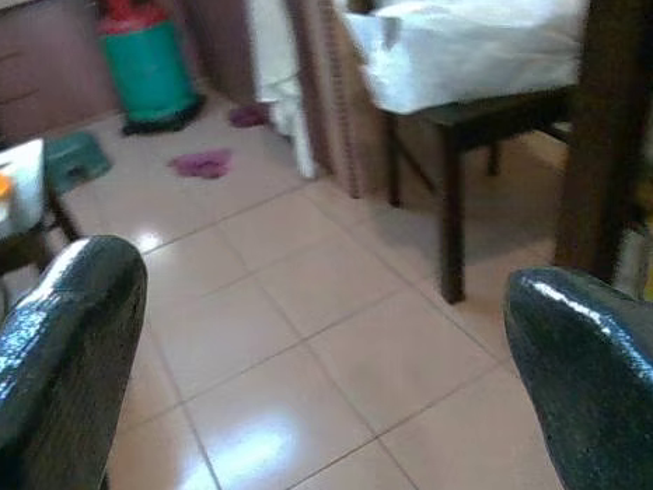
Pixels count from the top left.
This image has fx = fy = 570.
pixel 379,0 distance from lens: 1.090 m
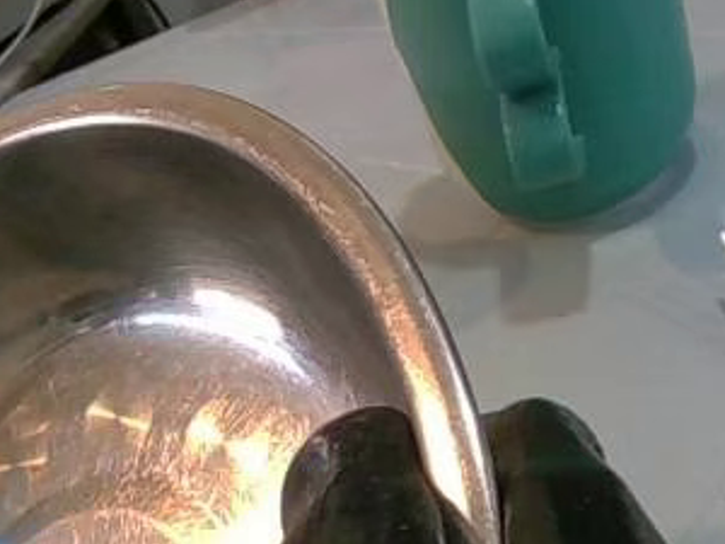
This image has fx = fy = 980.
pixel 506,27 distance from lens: 0.217 m
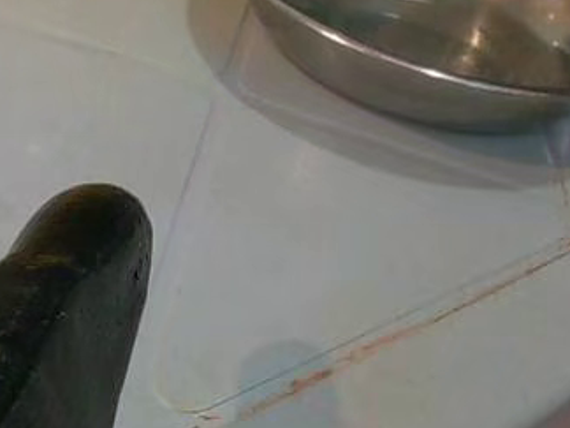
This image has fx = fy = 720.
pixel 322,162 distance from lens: 0.211 m
